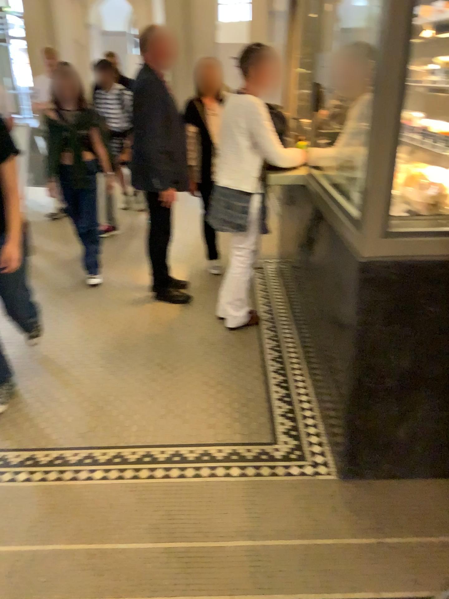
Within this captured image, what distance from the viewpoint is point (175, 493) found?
1949 millimetres

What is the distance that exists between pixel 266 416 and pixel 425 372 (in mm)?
825

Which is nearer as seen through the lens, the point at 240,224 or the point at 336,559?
the point at 336,559

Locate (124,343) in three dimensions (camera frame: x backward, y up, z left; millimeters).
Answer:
(-3039, -283, 621)

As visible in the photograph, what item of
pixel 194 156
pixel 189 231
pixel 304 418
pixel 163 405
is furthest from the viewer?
pixel 189 231

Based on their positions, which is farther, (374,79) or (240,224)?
(240,224)

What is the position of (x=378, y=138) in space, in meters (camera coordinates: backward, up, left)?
(-1.46, 0.47, -0.45)

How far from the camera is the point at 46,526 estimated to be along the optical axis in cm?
181

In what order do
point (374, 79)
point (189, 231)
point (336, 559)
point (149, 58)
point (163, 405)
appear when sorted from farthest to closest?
point (189, 231) → point (149, 58) → point (163, 405) → point (336, 559) → point (374, 79)

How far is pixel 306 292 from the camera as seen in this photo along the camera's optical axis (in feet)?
8.44

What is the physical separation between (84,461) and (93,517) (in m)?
0.32

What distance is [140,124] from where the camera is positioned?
312 centimetres

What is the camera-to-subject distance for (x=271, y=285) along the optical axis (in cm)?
380

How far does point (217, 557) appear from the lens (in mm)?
1687

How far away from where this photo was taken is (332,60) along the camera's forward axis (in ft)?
8.22

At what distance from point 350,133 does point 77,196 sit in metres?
2.22

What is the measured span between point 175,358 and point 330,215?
135 cm

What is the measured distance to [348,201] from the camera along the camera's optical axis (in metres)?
1.96

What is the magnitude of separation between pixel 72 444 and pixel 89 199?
2262 mm

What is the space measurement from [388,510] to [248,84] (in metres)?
2.12

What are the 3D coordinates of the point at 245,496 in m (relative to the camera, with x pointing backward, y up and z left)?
(-1.93, -0.77, -0.08)

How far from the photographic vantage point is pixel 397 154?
1.96m
